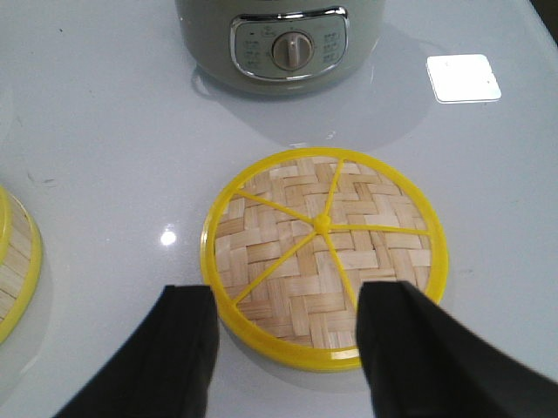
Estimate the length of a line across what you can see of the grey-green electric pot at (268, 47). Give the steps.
True size ≈ 21.4 cm
Edges: (187, 47), (373, 47)
Apparent size = 373 - 187 = 186 px
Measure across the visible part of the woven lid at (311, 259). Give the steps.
True size ≈ 21.9 cm
Edges: (229, 326), (408, 181)
Apparent size = sqrt((408 - 229)^2 + (326 - 181)^2) = 230 px
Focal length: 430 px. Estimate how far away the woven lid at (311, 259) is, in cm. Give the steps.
Depth = focal length * true size / apparent size = 430 * 21.9 / 230 = 40.9 cm
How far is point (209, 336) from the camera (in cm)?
10.0
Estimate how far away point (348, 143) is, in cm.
48.3
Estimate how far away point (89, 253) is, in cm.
41.4
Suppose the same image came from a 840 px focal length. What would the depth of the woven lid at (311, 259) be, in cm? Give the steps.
Depth = focal length * true size / apparent size = 840 * 21.9 / 230 = 80.0 cm
